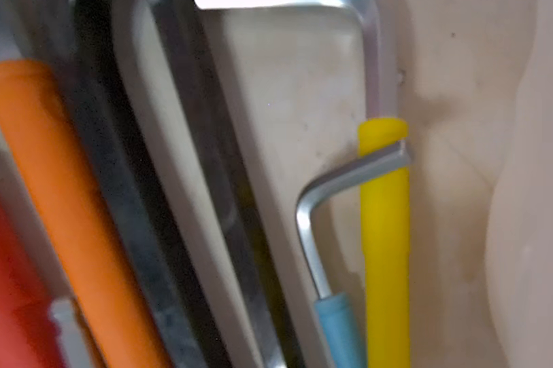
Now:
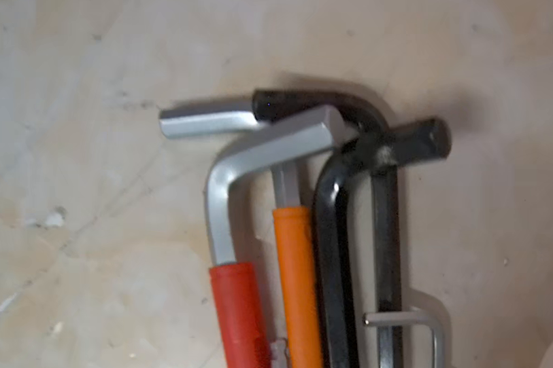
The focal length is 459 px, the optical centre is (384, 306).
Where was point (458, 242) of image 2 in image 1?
[315, 65]
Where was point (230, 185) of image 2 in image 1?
out of view
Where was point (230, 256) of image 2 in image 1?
out of view
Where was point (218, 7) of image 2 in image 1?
out of view
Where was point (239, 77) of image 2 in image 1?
out of view
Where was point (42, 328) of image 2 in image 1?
out of view
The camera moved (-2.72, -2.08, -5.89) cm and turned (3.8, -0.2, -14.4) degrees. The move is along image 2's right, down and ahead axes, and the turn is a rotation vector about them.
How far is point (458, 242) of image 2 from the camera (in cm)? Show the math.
In image 1: (315, 65)
Lens distortion: small, but non-square pixels can throw off triangulation
Estimated depth ~ 15.3 cm
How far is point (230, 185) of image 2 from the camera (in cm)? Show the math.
In image 1: out of view, so can't triangulate
Estimated depth ~ 13.9 cm
